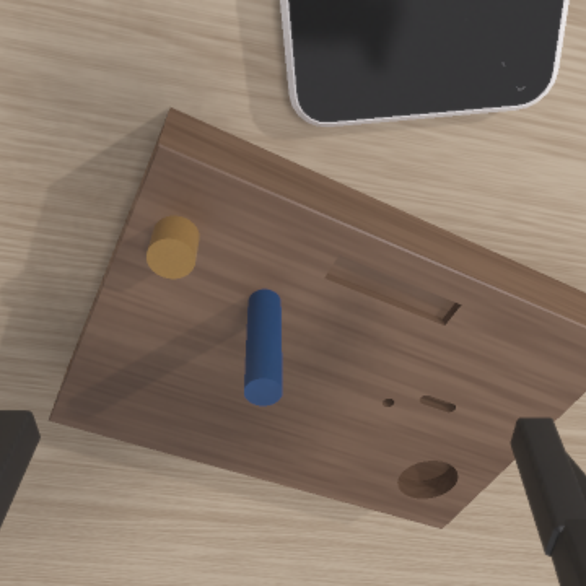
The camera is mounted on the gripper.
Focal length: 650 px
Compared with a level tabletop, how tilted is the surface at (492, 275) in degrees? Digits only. 90
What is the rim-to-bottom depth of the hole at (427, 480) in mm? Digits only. 8
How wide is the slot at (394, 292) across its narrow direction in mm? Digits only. 9
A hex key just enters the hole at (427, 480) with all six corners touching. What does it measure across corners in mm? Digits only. 23
